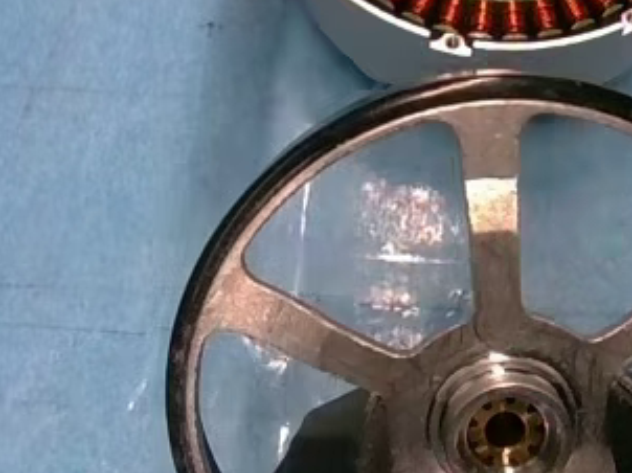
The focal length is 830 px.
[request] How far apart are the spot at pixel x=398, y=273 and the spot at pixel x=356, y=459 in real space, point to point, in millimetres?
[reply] 76
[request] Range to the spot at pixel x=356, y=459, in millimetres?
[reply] 76
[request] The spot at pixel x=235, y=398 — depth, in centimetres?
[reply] 15.1
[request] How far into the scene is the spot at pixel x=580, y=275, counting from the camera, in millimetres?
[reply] 159
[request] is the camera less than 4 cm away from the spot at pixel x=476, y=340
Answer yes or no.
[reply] no
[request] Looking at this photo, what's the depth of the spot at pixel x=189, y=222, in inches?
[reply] 6.7
